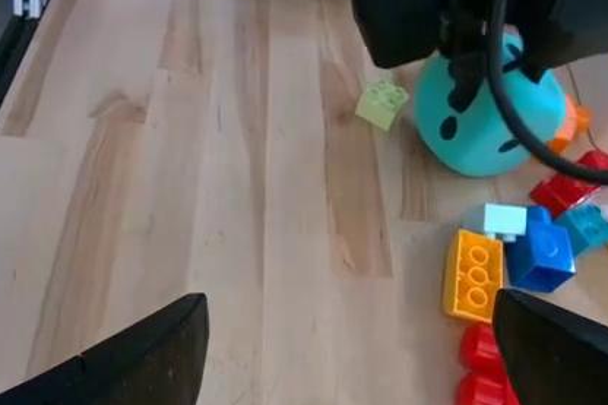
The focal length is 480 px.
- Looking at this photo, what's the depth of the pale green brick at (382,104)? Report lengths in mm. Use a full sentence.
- Along the camera's viewing axis, the pale green brick at (382,104) is 391 millimetres out.
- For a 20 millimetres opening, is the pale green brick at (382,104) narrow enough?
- No
